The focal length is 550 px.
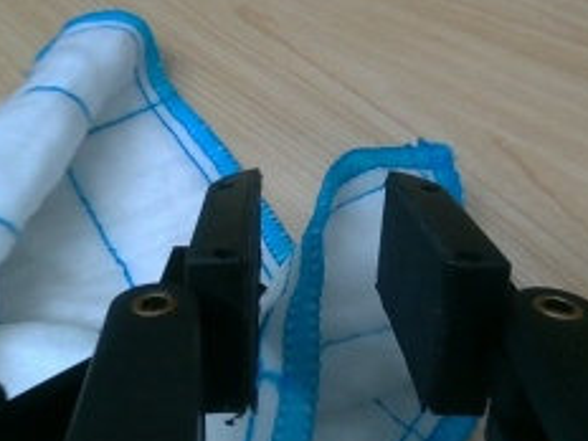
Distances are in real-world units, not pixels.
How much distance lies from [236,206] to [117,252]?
9.5cm

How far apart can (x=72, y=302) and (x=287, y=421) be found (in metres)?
0.074

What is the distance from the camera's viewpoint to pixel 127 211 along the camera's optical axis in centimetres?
17.7

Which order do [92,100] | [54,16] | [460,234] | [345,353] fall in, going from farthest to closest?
[54,16]
[92,100]
[345,353]
[460,234]

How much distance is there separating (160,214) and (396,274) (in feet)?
0.335

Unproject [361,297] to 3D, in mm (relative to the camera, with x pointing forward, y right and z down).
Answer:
(149, 18, 20)

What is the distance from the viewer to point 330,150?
0.184 m

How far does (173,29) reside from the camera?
0.225 metres

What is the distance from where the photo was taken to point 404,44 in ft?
0.673

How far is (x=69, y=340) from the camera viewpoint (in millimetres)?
133

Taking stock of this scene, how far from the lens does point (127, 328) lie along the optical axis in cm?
6.5

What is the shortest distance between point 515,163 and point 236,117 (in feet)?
0.309

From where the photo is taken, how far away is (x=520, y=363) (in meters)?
0.066

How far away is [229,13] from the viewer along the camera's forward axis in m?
0.225

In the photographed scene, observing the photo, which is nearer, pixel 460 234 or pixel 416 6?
pixel 460 234

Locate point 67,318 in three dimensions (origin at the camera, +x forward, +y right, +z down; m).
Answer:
(0.147, -0.061, 0.026)

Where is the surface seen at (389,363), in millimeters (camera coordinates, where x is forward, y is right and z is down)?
(131, 22, 33)

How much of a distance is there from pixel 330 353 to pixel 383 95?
9.9 centimetres

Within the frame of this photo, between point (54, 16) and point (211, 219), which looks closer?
point (211, 219)

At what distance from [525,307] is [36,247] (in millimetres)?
139

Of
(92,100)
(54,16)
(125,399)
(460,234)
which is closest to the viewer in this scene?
(125,399)

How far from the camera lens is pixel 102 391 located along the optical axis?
56 millimetres

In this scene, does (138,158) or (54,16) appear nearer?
(138,158)
